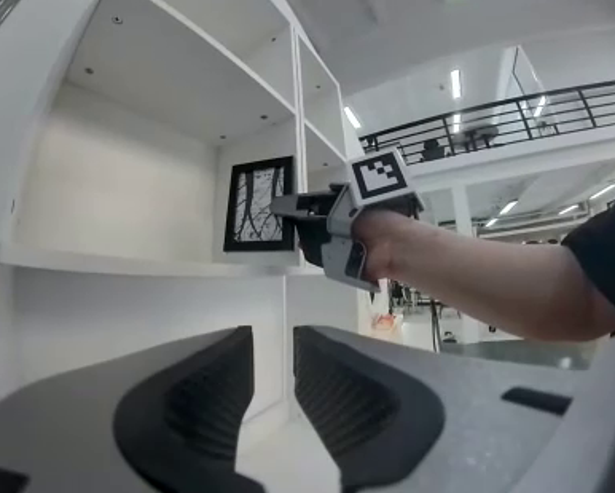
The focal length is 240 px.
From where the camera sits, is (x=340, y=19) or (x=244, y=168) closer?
(x=244, y=168)

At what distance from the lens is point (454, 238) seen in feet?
0.79

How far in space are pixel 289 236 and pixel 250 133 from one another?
31.3cm

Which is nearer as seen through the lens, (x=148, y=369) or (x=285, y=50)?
(x=148, y=369)

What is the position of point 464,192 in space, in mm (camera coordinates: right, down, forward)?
(2566, -807, 3539)

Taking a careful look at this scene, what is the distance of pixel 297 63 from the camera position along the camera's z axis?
479 mm

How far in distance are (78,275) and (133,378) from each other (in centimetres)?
40.1

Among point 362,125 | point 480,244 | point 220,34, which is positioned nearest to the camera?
point 480,244

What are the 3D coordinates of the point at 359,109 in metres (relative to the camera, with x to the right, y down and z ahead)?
(1.294, -3.189, 5.087)

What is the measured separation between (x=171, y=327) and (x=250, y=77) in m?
0.51

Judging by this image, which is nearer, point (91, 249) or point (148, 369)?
point (148, 369)

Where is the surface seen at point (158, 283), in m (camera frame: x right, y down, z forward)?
(-0.299, 0.082, 0.434)

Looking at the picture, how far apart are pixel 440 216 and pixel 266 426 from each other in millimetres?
5339

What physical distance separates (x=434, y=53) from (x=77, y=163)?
5.46 metres

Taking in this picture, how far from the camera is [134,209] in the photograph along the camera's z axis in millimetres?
381

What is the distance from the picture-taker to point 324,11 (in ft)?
10.16

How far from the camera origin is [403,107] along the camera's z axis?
4681 mm

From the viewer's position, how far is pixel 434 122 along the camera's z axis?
4.19 meters

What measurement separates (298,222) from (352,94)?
563.4cm

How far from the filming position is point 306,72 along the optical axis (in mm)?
652

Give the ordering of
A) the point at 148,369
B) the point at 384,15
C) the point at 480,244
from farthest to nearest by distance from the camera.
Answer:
the point at 384,15 > the point at 480,244 > the point at 148,369

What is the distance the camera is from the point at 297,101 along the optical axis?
460mm

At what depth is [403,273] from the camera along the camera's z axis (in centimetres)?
26.0
